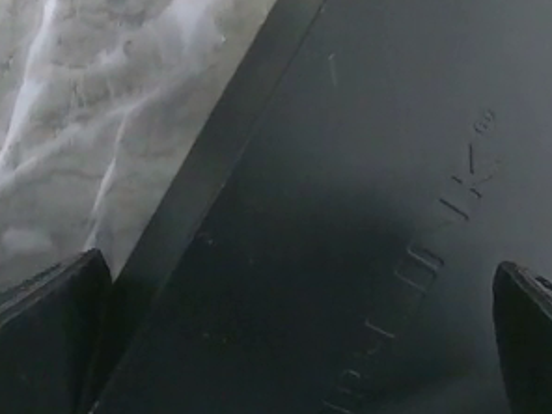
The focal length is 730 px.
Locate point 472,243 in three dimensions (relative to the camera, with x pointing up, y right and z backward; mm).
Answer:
(-8, 44, -161)

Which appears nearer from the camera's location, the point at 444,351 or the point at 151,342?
the point at 151,342

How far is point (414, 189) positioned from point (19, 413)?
8.5cm

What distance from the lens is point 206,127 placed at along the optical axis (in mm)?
155

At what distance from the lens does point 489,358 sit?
17.2 centimetres

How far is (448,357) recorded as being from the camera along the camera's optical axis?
0.166m

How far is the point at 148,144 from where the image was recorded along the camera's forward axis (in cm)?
15.4

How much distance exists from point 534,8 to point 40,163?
0.106 m

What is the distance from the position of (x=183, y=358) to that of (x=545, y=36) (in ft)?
0.330

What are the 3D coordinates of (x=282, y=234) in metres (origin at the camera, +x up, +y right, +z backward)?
(-0.005, 0.001, -0.142)

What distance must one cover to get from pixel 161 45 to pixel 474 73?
65 millimetres

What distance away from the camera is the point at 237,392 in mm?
146

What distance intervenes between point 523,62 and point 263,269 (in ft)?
0.233

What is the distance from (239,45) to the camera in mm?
155

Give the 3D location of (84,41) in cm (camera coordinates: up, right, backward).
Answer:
(3.2, -3.7, -14.4)

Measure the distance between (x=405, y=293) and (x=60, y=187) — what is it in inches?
2.95

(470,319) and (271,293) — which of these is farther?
(470,319)

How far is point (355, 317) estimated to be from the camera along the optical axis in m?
0.153

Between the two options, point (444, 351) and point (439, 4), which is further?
point (444, 351)

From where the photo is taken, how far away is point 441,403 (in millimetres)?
169

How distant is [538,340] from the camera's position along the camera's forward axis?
0.114m
